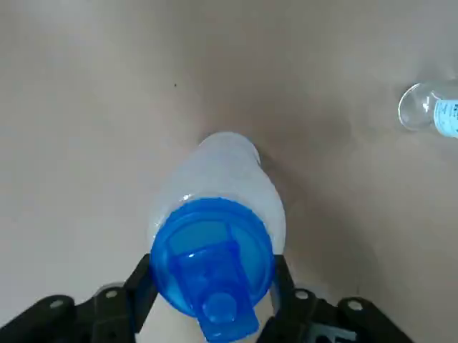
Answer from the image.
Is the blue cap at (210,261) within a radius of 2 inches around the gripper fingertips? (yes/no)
yes

